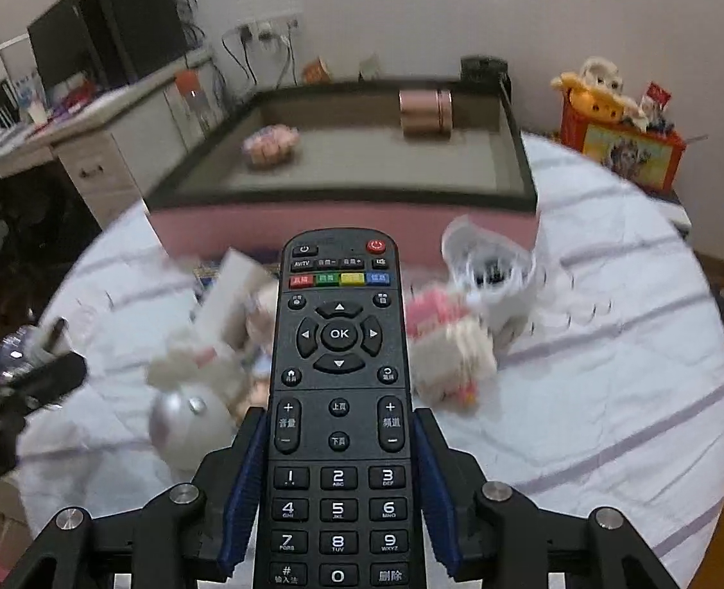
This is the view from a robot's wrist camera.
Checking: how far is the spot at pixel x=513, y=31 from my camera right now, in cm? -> 87.0
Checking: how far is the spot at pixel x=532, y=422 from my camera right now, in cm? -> 17.7
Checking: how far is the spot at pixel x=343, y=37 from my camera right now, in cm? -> 102.6
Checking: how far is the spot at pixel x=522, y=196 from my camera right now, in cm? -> 21.0
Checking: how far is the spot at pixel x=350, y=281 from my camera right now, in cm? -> 13.7
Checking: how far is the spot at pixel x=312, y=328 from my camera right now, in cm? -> 12.4
